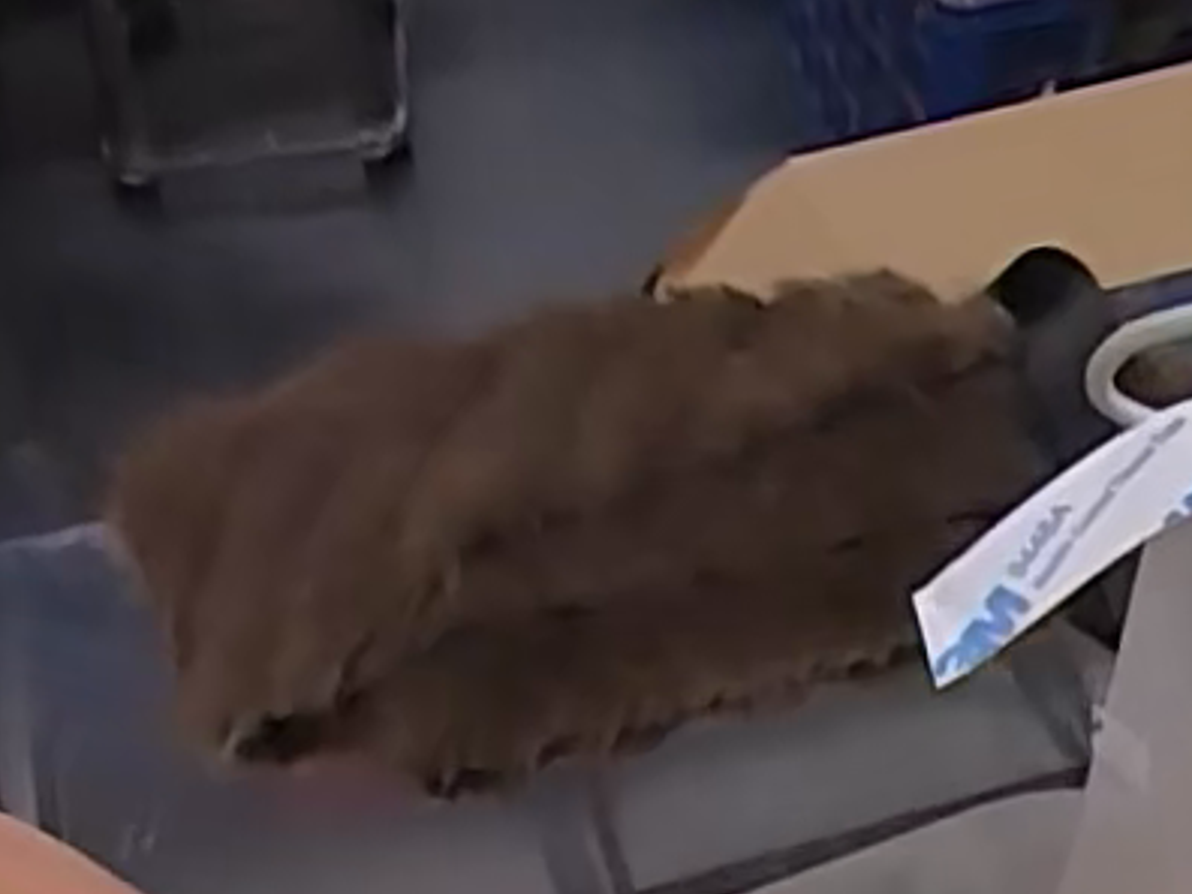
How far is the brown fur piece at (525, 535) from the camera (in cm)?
50.6
